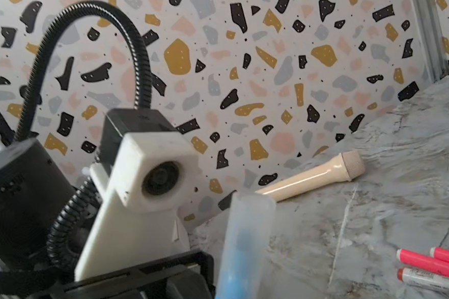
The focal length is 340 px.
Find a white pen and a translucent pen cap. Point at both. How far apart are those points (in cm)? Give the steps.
White pen: at (421, 278), depth: about 39.0 cm
Translucent pen cap: at (252, 209), depth: about 11.2 cm
Gap in the image plane: about 23.3 cm
Depth gap = 39.0 - 11.2 = 27.8 cm
Distance = sqrt(gap in the image plane^2 + depth gap^2) = sqrt(23.3^2 + 27.8^2) = 36.3 cm
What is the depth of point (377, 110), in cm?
83.1
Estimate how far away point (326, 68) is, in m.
0.774
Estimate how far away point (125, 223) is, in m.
0.164
